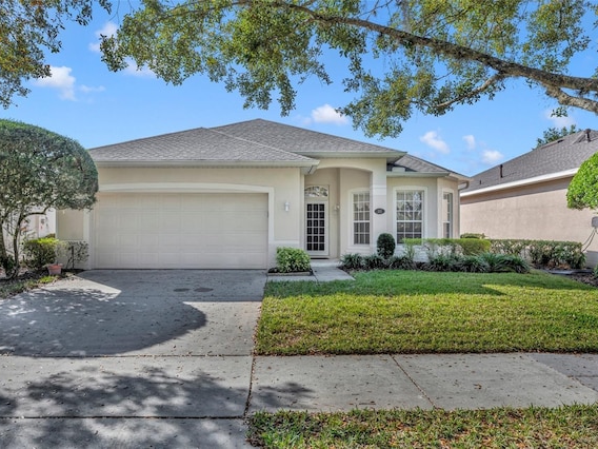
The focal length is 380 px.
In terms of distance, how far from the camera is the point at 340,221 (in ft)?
47.2

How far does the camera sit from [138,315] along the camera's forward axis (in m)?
6.52

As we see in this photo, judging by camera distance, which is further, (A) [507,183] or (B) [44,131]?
(A) [507,183]

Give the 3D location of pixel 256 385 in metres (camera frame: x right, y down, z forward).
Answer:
(-0.45, 1.69, 3.94)

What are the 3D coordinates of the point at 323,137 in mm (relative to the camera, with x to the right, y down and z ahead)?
(978, -3482, 15094)

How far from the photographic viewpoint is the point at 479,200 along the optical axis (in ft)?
66.7

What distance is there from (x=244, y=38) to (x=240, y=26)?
0.27 meters

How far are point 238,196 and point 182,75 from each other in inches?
195

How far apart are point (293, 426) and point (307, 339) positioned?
213cm

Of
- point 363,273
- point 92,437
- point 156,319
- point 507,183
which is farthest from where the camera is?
point 507,183

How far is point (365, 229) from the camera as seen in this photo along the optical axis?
560 inches

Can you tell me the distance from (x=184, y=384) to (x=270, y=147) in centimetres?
1002

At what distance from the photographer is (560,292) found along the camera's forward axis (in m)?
8.55

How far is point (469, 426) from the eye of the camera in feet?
10.6

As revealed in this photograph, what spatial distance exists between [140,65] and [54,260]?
7371mm

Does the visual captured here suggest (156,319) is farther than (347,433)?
Yes

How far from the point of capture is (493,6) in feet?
22.4

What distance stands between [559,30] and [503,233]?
12.0 metres

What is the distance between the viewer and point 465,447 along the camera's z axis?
2.92m

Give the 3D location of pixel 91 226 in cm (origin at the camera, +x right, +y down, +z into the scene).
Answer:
(-649, 5, 1148)

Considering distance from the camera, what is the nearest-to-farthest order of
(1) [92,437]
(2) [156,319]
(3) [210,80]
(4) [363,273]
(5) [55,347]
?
(1) [92,437] → (5) [55,347] → (2) [156,319] → (3) [210,80] → (4) [363,273]

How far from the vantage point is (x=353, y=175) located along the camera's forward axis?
1438cm

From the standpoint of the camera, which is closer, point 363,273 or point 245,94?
point 245,94
